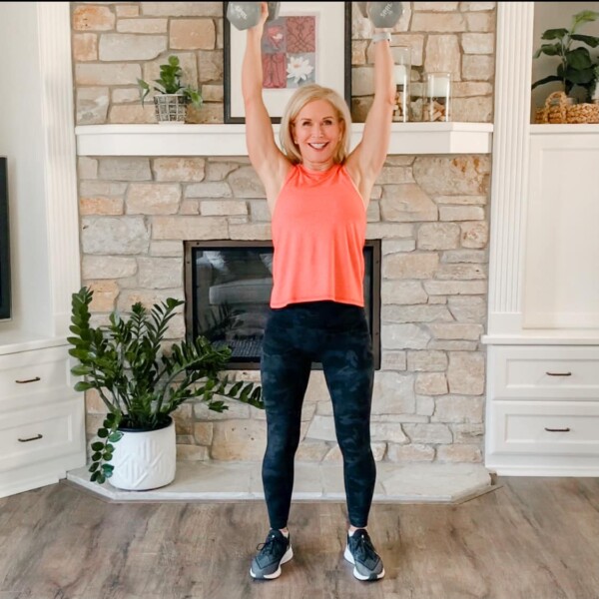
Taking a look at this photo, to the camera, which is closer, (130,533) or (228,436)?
(130,533)

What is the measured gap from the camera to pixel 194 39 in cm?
329

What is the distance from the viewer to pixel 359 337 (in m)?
2.38

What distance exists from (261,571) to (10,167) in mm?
2000

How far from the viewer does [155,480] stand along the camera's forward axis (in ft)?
10.5

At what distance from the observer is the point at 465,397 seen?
3494mm

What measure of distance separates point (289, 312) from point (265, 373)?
7.9 inches

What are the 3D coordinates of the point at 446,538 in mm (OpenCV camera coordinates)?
(511, 830, 2830)

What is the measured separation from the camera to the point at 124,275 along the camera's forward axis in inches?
136

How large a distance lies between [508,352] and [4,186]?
2212 mm

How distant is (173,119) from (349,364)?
1.40 metres

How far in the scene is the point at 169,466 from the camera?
3248 millimetres

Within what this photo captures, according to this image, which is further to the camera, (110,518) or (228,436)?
(228,436)

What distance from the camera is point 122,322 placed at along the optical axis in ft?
10.7

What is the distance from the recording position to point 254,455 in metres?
3.55

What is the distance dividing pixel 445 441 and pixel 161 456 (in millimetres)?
1217

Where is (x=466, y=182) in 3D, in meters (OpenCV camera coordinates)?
(0.69, -0.48, 3.36)

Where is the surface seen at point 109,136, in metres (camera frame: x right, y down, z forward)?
(-0.75, -0.65, 3.23)

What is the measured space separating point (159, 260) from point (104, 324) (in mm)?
363

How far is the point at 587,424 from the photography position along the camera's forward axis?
3445 millimetres

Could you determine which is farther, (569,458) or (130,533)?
(569,458)
